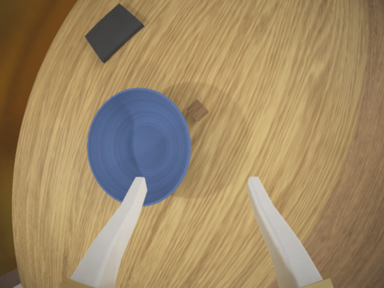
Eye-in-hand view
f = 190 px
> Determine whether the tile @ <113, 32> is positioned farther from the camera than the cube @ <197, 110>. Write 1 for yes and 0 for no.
1
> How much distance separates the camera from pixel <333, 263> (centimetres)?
77.4 centimetres
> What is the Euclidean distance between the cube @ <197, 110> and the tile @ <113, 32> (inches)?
8.5 inches
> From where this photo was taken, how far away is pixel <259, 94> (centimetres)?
22.9 centimetres
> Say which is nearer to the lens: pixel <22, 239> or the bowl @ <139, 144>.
The bowl @ <139, 144>
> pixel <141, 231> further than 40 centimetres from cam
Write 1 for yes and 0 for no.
0
